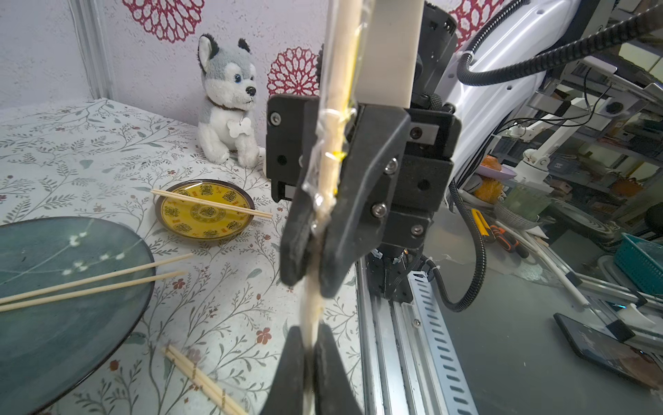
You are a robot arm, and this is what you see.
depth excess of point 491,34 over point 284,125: 4.7 in
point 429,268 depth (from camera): 17.2 in
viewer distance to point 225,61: 16.8 in
